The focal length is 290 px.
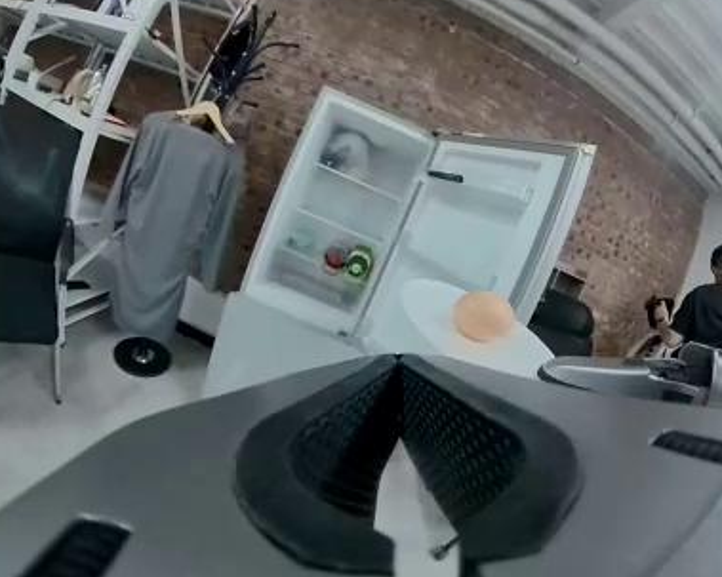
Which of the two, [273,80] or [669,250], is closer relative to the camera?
[273,80]

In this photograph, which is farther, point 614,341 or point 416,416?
point 614,341

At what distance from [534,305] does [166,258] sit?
1.292 m

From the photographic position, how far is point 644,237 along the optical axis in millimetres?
1576

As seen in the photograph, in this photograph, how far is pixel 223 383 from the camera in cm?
112.7

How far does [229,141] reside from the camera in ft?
3.334

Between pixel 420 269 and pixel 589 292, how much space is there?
1649 mm

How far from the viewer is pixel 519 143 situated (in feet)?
1.977

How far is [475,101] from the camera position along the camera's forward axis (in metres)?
1.331

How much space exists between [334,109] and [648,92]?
84.66 inches

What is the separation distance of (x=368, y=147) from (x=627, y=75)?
71.93 inches

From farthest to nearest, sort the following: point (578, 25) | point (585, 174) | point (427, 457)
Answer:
point (578, 25)
point (585, 174)
point (427, 457)

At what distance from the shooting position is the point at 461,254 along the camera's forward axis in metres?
0.735

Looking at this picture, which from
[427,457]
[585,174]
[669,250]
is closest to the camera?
[427,457]

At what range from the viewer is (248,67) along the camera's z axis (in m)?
0.939

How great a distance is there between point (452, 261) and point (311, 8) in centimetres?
168.0

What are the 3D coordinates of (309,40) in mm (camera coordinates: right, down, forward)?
(-343, -1361, 1238)

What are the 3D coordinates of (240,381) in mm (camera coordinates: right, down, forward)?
(-462, 370, 1117)

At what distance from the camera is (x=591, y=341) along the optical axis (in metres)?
1.175

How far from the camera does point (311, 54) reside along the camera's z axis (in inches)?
49.79

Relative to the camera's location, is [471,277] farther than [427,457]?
Yes

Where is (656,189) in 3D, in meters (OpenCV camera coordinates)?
(2.299, -0.637, 1.466)

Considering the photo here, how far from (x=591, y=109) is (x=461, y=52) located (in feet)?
3.344
